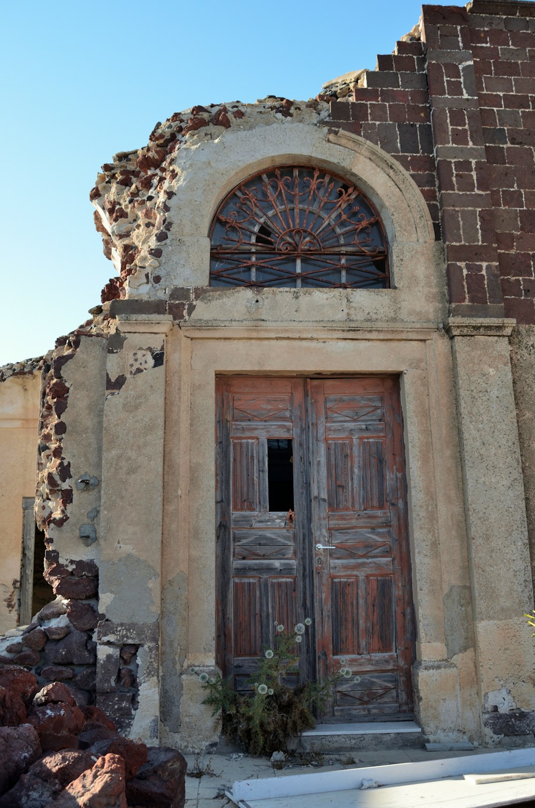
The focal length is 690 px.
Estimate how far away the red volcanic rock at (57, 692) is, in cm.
311.7
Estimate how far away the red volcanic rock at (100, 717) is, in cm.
343.6
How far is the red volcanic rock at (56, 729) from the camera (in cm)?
293.4
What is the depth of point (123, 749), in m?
2.941
